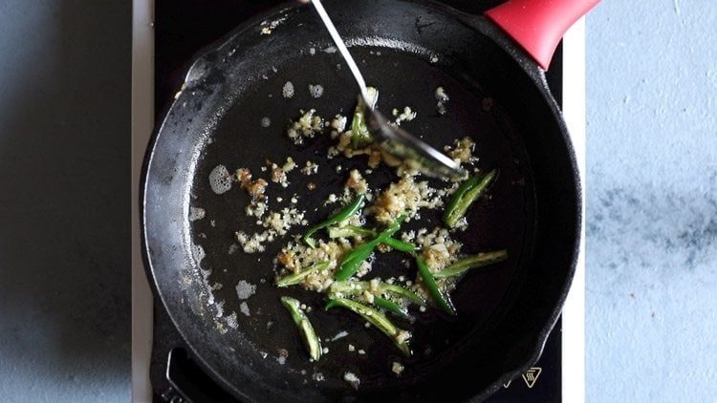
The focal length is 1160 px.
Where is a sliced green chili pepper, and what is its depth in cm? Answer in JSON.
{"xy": [374, 289], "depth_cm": 69.6}
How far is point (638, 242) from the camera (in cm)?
72.8
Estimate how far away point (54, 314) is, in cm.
73.2
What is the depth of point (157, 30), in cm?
66.8
